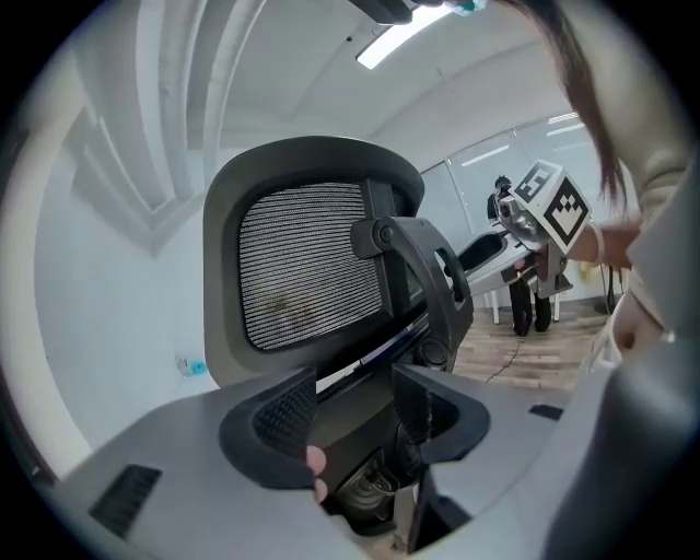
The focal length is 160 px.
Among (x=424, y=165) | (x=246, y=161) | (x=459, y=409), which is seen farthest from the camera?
(x=424, y=165)

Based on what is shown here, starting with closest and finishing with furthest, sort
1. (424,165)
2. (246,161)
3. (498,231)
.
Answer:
(246,161)
(498,231)
(424,165)

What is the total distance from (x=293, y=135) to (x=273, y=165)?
89.93 inches

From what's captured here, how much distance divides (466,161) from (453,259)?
2.795m

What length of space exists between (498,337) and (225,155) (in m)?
3.197

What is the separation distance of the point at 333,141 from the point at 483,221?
2.698 m

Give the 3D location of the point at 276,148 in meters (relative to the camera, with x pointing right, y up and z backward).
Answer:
(-0.057, 0.103, -0.099)

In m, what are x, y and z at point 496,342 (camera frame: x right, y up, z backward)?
(1.507, -0.633, -1.340)

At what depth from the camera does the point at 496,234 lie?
175 millimetres

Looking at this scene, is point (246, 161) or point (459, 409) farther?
point (246, 161)

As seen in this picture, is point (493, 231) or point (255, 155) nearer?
point (255, 155)

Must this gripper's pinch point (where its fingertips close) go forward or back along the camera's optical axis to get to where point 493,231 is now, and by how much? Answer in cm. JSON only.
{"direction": "forward", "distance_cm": 6.9}

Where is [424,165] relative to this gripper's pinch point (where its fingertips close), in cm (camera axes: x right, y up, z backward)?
(111.2, 183.8, -198.0)

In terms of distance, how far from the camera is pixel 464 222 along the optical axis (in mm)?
2053

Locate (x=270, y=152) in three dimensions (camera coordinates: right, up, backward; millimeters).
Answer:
(-60, 98, -98)

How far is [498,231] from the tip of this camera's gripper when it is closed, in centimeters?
23.1

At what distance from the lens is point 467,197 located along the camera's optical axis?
6.310 feet

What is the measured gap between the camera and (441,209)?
2.221m

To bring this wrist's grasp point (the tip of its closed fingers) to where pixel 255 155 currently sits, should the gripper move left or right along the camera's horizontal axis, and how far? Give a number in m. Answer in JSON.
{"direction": "left", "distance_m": 0.068}

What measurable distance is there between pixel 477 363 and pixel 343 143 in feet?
6.097

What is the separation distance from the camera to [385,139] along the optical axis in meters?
2.244

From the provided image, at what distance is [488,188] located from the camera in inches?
66.54

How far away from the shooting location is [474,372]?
1169mm

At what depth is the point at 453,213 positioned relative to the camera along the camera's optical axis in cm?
212.1

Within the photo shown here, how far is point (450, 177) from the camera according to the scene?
196.3 cm

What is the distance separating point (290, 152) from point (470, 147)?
113.90 inches
